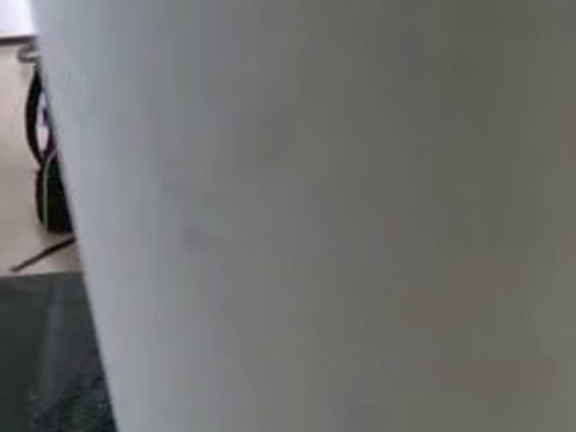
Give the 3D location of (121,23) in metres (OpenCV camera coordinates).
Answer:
(-0.010, -0.012, 0.051)

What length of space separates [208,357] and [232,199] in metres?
0.013

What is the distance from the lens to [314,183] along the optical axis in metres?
0.050

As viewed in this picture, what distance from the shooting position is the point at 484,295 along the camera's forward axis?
0.170 feet

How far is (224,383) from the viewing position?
0.059 metres

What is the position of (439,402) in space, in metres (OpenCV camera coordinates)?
(0.010, 0.013, 0.055)

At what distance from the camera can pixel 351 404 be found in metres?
0.056

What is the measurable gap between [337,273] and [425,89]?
0.013 metres

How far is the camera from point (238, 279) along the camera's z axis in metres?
0.055

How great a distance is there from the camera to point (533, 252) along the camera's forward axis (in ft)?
0.166

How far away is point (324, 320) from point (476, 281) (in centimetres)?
1.0

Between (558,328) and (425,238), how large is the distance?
0.037 feet

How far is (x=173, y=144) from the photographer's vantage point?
52mm

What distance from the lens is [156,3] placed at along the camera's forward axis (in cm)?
4.9

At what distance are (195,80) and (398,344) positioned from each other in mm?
21

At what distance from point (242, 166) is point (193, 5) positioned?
10mm

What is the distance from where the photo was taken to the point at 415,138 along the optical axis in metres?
0.048

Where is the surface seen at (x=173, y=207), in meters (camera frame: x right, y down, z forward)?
(-0.008, -0.001, 0.055)
